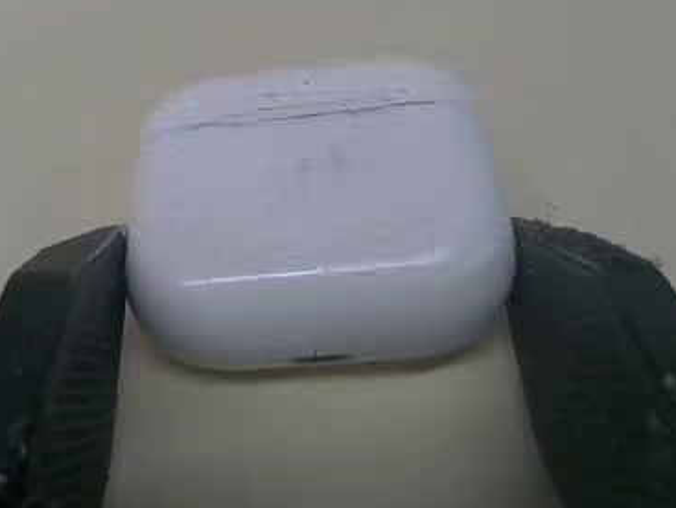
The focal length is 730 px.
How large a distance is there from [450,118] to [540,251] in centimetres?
2.3

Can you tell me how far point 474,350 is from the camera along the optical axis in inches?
4.15

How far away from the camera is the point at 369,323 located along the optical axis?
0.090 m

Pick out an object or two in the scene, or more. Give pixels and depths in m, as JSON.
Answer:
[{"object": "white earbud case", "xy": [314, 216], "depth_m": 0.090}]

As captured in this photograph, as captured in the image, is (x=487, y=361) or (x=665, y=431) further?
(x=487, y=361)

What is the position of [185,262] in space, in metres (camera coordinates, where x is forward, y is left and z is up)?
(0.088, 0.019, -0.001)

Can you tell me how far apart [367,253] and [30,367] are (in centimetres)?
4.1

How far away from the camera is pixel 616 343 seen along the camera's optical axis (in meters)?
0.072

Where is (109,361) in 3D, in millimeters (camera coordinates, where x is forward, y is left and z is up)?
(83, 27, -13)

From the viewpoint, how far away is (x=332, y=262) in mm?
87

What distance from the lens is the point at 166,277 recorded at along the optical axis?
0.287 ft

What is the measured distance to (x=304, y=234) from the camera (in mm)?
89

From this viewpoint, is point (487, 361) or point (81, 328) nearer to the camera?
point (81, 328)

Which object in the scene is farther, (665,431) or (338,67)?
(338,67)

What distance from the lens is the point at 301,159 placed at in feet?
0.311

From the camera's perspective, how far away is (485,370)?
0.341 feet

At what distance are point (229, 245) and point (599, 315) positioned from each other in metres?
0.042

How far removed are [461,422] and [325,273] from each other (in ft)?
0.097
